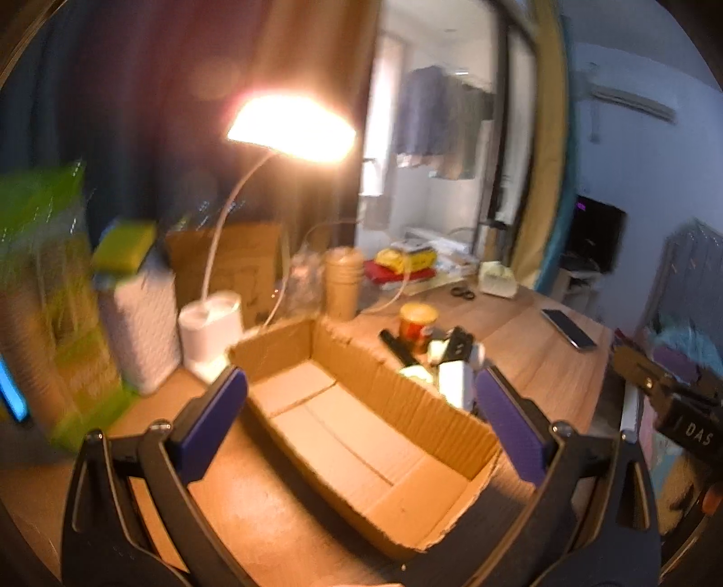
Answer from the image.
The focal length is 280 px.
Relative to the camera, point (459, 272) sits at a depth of 0.72 meters.
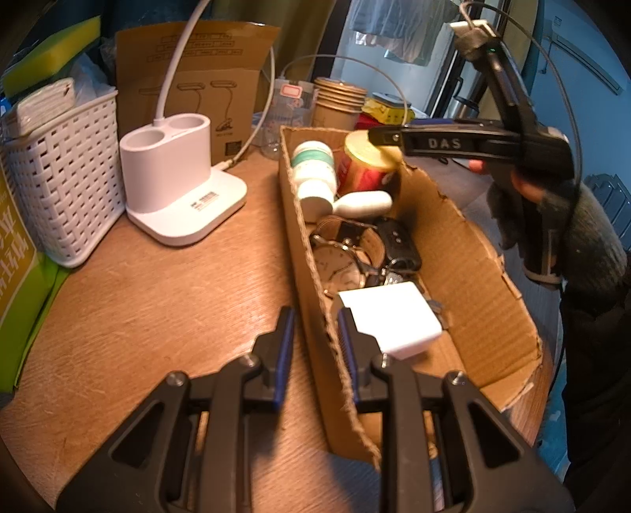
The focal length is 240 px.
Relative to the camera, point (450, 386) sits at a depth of 0.06 meters.
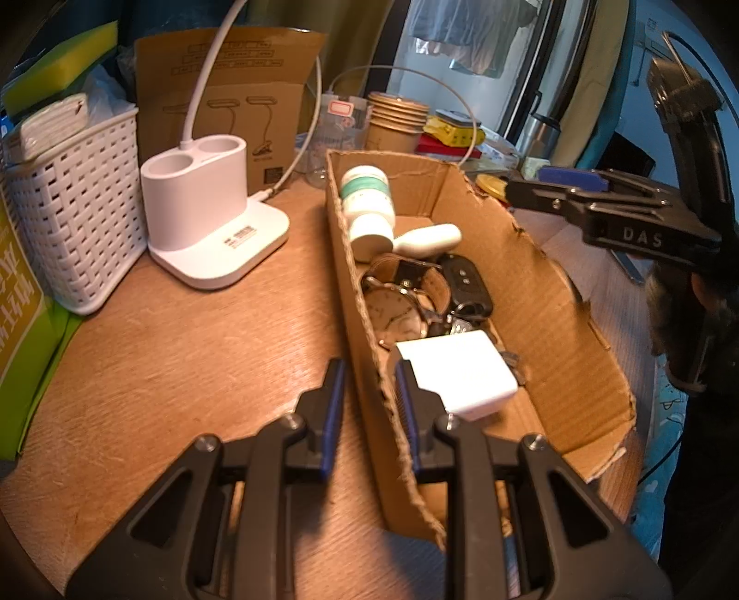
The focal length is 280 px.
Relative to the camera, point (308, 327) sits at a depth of 0.17 meters.
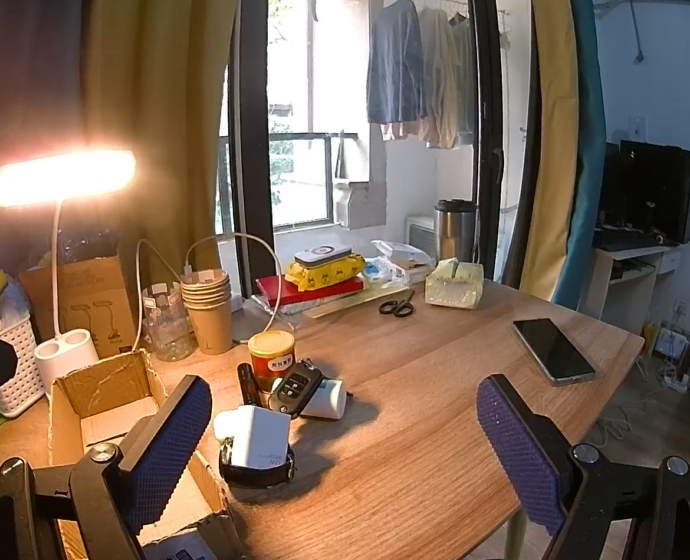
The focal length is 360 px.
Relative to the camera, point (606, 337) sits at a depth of 0.48 meters.
